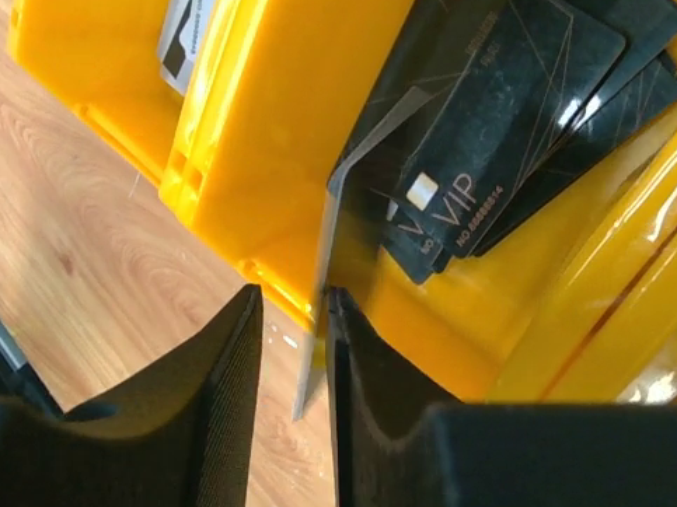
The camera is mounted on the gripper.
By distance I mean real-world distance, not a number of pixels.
Judging from the image, how far is pixel (456, 310) from pixel (74, 268)? Around 0.28 metres, point to point.
Judging by depth only, is pixel (74, 268) nearer to the viewer than pixel (456, 310)? No
I want to know how far pixel (386, 220) is from the camera. Its depth is about 0.23 metres.
Range to pixel (117, 87)? About 0.28 metres.
camera to pixel (331, 495) distance pls Pixel (331, 495) sits about 0.29 metres away.
